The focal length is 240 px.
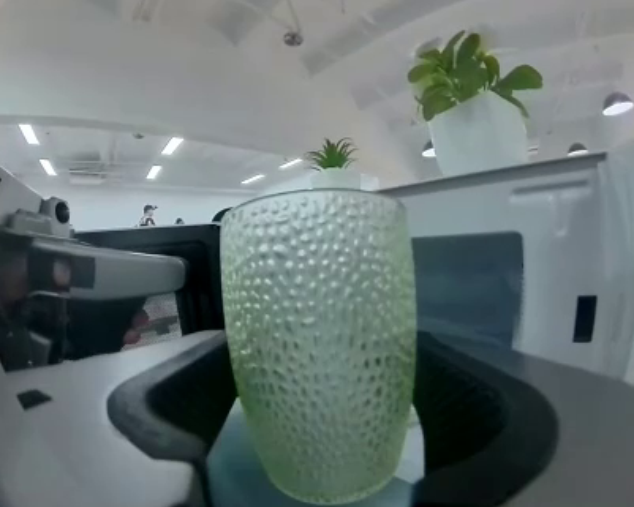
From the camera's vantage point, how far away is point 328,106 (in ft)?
12.488

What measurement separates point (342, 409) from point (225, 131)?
343.1 centimetres

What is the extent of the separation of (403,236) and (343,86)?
4.591m

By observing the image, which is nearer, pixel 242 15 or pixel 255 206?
pixel 255 206

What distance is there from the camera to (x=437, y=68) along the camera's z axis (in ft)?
0.479

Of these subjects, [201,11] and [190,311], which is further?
[201,11]

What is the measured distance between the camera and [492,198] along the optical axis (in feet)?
0.331

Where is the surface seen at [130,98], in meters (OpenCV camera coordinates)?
(-2.065, -1.608, 1.878)

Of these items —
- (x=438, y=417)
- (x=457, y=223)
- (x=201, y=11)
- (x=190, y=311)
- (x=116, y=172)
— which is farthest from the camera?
(x=116, y=172)

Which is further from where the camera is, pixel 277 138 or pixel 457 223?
pixel 277 138

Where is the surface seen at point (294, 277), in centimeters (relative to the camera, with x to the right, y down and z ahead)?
(-0.7, 0.8, 7.9)

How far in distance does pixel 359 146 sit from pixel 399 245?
505.6cm

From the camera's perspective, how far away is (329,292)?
3.09 inches

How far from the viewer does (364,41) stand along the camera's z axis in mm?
2579

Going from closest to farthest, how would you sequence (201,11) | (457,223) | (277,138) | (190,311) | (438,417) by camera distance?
(438,417), (457,223), (190,311), (201,11), (277,138)

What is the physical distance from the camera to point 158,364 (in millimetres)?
70

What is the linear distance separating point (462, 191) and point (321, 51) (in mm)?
3976

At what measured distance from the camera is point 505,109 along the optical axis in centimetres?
13.8

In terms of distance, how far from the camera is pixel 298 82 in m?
3.291

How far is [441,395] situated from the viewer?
0.260 ft

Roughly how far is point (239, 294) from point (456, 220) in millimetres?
113

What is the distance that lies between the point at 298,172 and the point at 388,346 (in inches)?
220.03

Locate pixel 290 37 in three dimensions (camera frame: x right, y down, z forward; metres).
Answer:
(-0.285, -2.115, 1.778)
